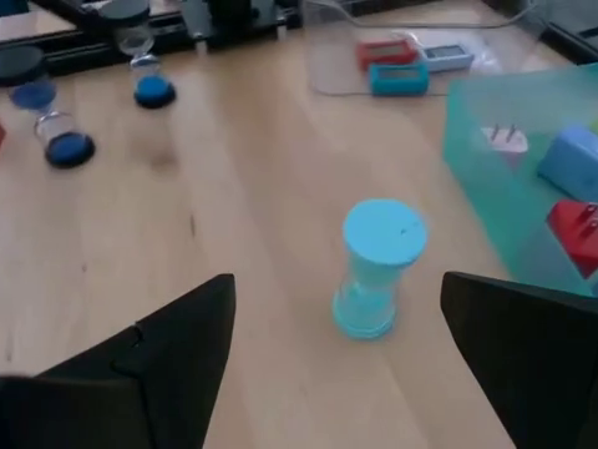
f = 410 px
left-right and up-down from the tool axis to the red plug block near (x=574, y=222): Right: 16.7 cm, then down: 3.7 cm.
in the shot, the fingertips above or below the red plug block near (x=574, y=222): Below.
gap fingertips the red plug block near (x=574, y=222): 23.0 cm.
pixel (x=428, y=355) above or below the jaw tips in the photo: Below.
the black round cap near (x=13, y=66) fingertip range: 35.4 cm.
